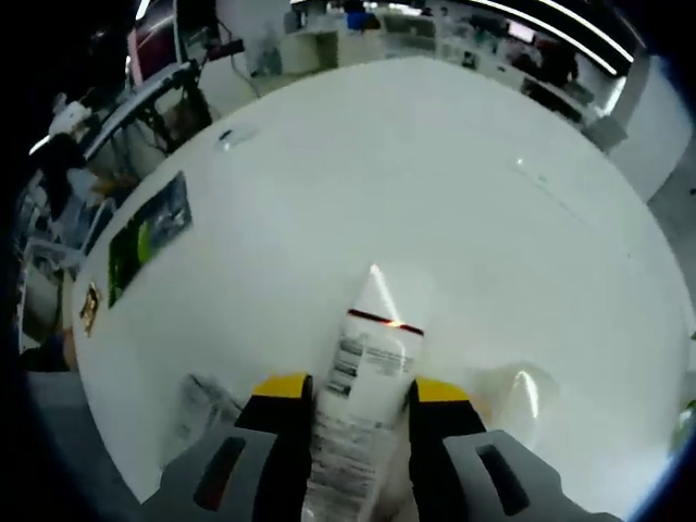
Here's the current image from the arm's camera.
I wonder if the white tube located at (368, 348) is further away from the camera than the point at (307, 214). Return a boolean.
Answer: False
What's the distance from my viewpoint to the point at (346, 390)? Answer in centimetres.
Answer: The point at (346, 390) sits about 9 centimetres away.
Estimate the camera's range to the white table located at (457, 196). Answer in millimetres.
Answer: The depth is 185 millimetres.
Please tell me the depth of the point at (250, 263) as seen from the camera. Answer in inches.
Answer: Somewhere near 6 inches.
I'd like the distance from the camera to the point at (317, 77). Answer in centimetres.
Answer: Depth: 35 centimetres.
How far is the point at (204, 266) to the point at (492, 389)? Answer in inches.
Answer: My estimate is 9 inches.
